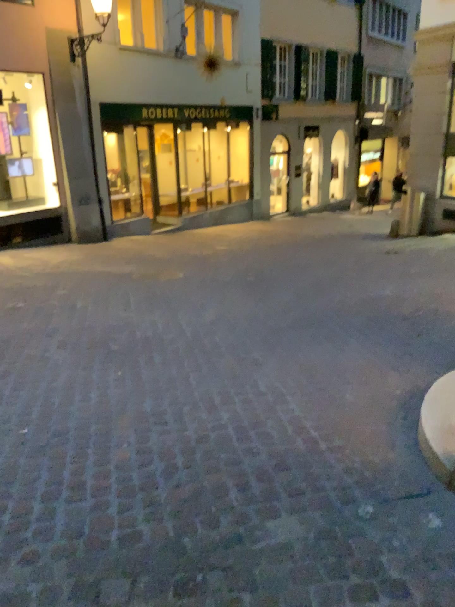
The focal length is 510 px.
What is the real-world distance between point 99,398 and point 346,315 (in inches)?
99.1

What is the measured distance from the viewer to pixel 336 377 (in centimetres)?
342

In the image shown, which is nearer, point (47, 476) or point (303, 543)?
point (303, 543)

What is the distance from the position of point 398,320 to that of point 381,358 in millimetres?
929

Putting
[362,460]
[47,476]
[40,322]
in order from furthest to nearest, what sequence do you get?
1. [40,322]
2. [362,460]
3. [47,476]

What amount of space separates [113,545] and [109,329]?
8.42 feet

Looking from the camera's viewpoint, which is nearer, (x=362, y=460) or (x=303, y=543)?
(x=303, y=543)

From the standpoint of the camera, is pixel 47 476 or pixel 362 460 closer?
pixel 47 476

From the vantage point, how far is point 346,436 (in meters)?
2.70

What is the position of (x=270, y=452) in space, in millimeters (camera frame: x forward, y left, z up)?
(2516, -216, -773)

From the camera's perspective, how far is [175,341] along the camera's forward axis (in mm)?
4047

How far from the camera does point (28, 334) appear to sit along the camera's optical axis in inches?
165

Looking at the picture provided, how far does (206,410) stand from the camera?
294cm

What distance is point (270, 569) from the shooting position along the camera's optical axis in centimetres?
176

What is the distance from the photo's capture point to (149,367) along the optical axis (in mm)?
3537

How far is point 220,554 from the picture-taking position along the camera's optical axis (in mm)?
1838

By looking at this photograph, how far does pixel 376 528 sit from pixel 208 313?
9.89 feet

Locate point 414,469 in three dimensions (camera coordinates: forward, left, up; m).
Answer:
(2.42, -0.90, -0.82)

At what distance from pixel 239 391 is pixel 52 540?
151 cm

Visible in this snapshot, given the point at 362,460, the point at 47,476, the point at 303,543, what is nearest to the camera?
the point at 303,543

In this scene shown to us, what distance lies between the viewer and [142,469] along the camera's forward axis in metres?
2.37

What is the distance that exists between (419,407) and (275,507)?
40.7 inches

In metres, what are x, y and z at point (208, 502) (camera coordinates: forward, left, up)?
(2.14, 0.08, -0.87)
